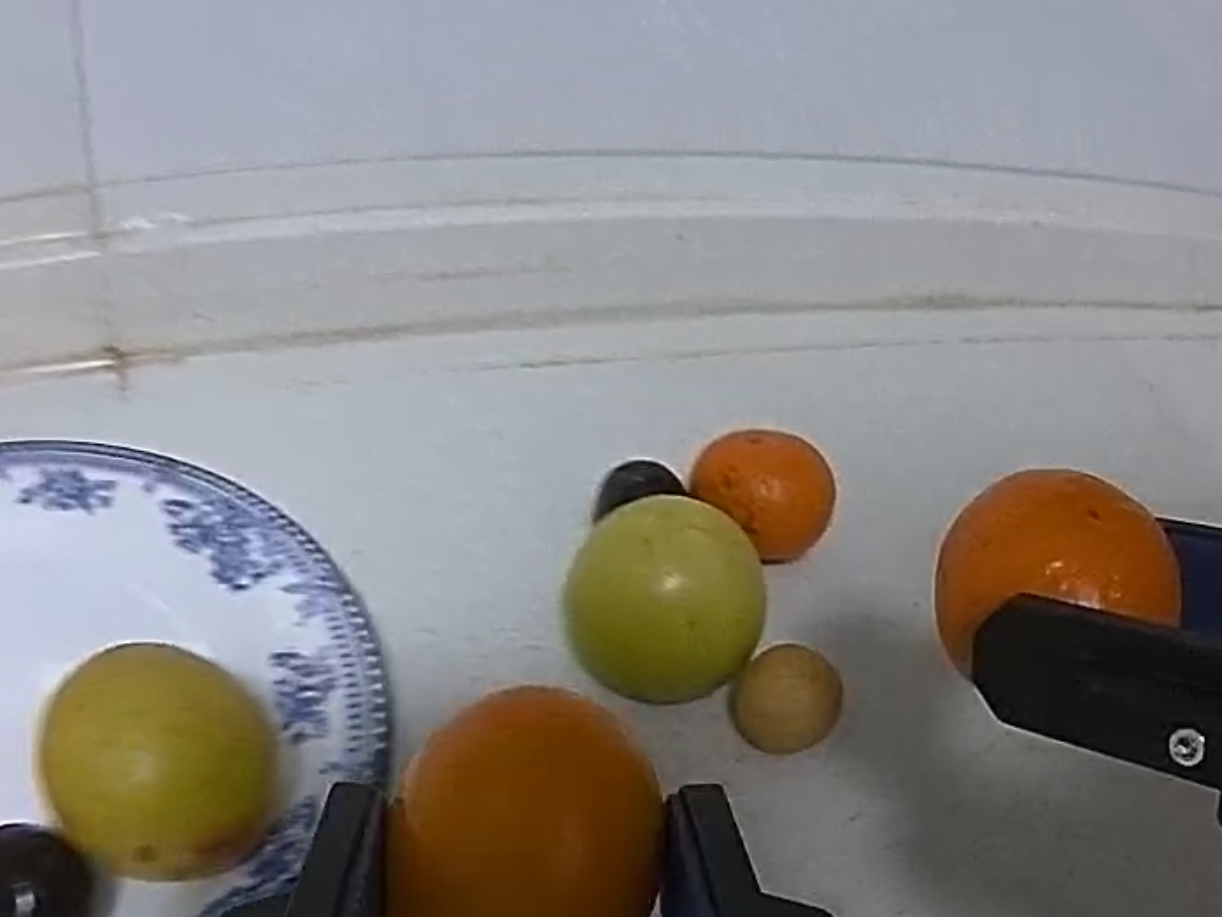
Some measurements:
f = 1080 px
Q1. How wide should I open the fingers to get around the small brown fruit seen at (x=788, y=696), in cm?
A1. 2.6 cm

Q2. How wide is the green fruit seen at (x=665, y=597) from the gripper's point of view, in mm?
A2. 49 mm

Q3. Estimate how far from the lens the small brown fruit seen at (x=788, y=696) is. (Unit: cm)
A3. 24.5 cm

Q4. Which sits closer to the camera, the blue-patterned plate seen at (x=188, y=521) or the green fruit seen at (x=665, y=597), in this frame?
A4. The green fruit

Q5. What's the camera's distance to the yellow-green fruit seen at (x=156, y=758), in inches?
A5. 7.5 in

